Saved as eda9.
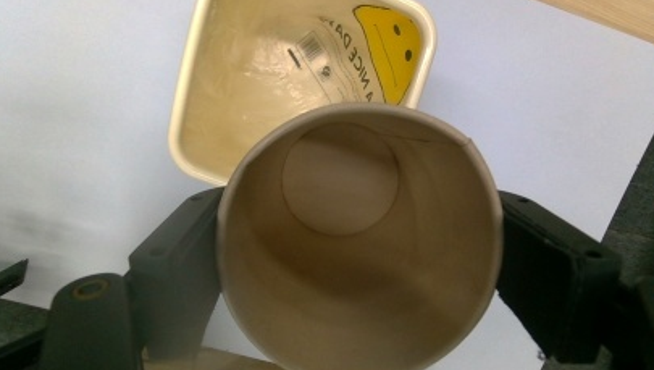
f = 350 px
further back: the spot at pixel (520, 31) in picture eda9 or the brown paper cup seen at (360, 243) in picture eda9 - the spot at pixel (520, 31) in picture eda9
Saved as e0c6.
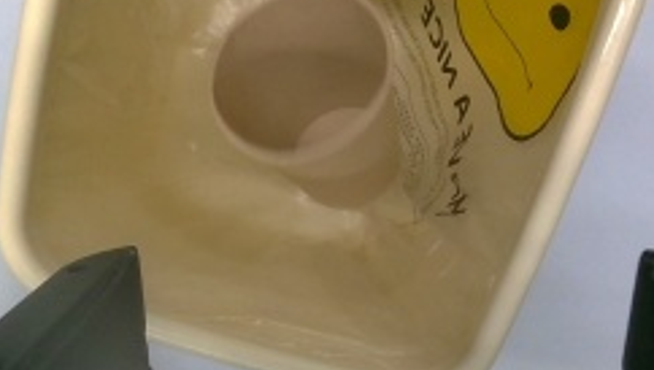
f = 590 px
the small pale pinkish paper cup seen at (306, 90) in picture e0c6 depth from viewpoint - 30.2 cm
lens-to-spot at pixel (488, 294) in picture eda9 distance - 8.4 cm
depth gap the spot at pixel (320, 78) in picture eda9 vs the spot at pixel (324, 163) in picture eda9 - 19.8 cm
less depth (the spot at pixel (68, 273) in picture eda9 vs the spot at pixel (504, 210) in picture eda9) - the spot at pixel (504, 210) in picture eda9
